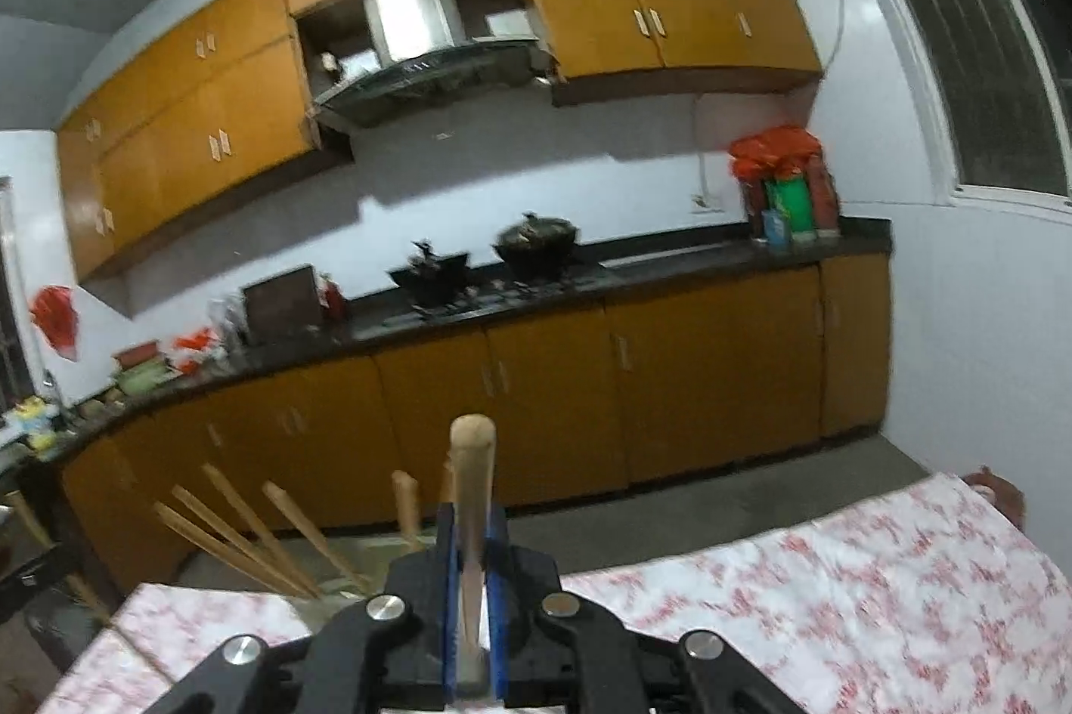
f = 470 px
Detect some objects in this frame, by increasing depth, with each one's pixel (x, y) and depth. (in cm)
- wooden cabinet: [856, 293], 119.1 cm
- wooden cabinet: [717, 374], 138.6 cm
- wooden cabinet: [258, 104], 140.5 cm
- green container: [792, 197], 140.5 cm
- wooden cabinet: [118, 518], 144.3 cm
- wooden cabinet: [426, 385], 152.1 cm
- wooden cabinet: [560, 437], 153.4 cm
- wooden cabinet: [129, 175], 154.9 cm

